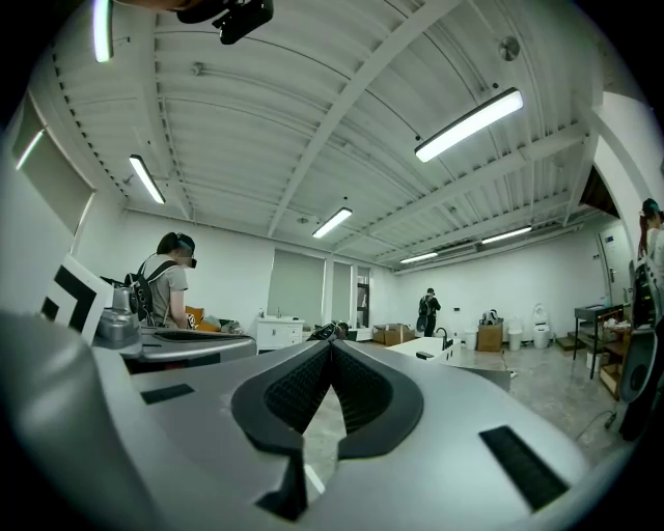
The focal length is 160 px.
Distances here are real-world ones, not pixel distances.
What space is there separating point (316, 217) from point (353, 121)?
1.822 metres

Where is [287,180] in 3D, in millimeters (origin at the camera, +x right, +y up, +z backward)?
(-651, 1255, -2155)

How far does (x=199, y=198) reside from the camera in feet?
7.871

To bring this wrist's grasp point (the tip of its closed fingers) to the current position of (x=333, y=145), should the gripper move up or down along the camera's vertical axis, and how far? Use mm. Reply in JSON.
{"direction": "up", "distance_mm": 1415}

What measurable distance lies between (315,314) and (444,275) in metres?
4.217

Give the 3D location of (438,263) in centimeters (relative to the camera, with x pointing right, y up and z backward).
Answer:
(342.9, -0.7, -440.7)

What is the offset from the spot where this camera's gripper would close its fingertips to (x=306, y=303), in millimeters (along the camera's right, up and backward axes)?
(-656, -1027, -4031)

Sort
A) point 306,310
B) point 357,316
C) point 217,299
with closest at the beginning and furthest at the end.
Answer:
point 217,299 < point 306,310 < point 357,316

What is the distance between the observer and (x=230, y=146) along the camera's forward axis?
1.477m

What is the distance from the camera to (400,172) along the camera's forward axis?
1.873m

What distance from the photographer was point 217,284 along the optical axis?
303.9 centimetres

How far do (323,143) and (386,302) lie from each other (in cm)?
543.0

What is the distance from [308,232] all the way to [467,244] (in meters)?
4.269

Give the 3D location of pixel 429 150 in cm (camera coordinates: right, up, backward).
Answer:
(95.3, 109.9, -117.1)

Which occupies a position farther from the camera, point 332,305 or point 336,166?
point 332,305

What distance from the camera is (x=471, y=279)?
11.916ft

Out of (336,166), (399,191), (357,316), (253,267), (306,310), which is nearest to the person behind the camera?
(336,166)

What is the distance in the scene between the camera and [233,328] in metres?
2.762

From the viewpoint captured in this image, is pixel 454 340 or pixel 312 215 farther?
pixel 312 215

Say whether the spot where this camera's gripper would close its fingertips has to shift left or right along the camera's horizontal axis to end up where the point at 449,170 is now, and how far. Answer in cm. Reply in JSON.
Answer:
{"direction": "right", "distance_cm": 164.6}

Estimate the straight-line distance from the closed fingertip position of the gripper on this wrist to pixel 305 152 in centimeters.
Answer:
202.4

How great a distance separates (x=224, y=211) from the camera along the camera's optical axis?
2.875 meters

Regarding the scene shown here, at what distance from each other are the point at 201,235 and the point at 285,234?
206.2cm

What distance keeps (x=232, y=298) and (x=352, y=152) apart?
11.792 feet

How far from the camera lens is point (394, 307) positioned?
5.707 m

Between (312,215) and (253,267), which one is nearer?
(312,215)

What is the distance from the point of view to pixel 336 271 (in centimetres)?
489.3
